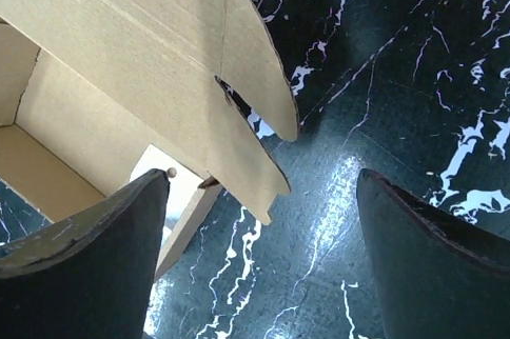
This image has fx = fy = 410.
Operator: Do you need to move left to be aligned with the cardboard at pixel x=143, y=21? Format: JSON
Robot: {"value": true}
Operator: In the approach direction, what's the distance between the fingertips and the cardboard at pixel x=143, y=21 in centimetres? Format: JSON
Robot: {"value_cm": 4.7}
